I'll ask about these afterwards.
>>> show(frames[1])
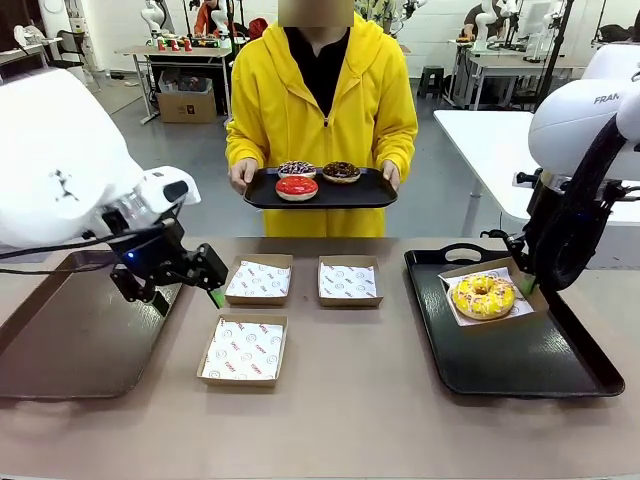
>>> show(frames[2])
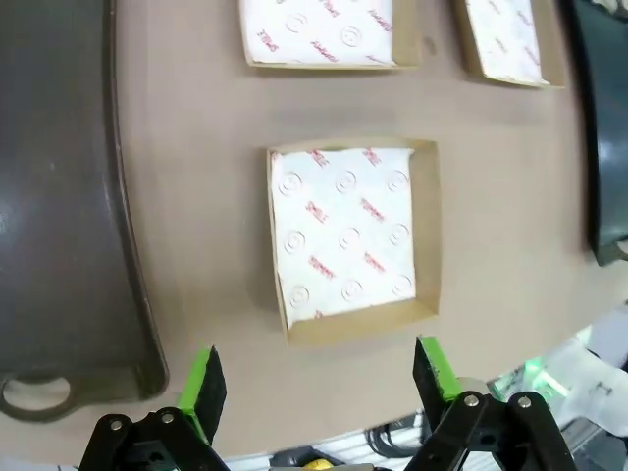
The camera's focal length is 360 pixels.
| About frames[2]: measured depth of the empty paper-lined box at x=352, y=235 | 28.2cm. |
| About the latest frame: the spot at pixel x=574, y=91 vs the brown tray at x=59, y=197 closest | The brown tray at x=59, y=197. |
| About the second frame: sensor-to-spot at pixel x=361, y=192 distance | 27.7cm. |
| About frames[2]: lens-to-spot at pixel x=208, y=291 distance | 26.1cm. |
